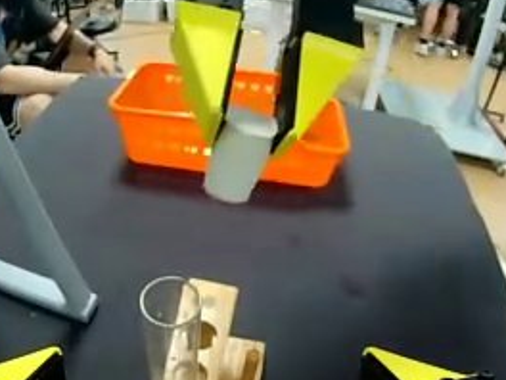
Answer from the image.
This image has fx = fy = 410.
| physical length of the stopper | 2.9 centimetres |
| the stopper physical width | 1.6 centimetres |
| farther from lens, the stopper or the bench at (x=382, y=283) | the bench |
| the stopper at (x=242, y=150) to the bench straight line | 34.5 centimetres |
